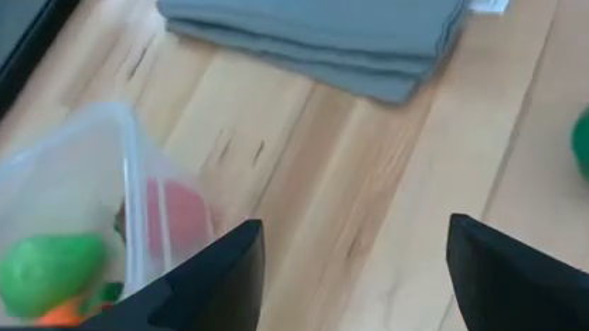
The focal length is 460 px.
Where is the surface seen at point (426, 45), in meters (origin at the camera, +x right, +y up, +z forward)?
(0.073, 0.066, 0.248)

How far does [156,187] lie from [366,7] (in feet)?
0.54

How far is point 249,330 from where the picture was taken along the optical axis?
3.60 inches

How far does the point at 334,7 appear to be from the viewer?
11.39 inches

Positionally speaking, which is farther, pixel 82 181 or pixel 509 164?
pixel 82 181

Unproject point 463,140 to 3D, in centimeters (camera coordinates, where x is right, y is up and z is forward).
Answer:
(8.6, 1.3, 23.1)

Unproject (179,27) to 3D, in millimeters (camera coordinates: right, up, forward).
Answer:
(-91, 109, 364)

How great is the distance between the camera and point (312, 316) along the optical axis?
0.23 m

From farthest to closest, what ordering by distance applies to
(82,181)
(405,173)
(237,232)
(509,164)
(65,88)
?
(65,88)
(82,181)
(405,173)
(509,164)
(237,232)

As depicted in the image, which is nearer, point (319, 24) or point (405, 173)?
point (405, 173)

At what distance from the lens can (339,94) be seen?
27.8 cm

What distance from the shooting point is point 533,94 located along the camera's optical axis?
224 millimetres

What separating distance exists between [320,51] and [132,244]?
6.67 inches

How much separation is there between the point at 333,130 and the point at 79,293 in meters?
0.18

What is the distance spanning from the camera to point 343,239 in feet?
0.79

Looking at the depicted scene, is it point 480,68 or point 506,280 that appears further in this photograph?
point 480,68

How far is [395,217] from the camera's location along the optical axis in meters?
0.23

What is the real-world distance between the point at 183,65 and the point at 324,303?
0.720 feet

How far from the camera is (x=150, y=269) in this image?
0.598 ft

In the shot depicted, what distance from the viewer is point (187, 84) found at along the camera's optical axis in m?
0.35

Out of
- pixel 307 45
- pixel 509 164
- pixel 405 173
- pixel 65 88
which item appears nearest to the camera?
pixel 509 164

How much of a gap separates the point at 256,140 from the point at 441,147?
115mm

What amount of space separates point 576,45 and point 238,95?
203mm
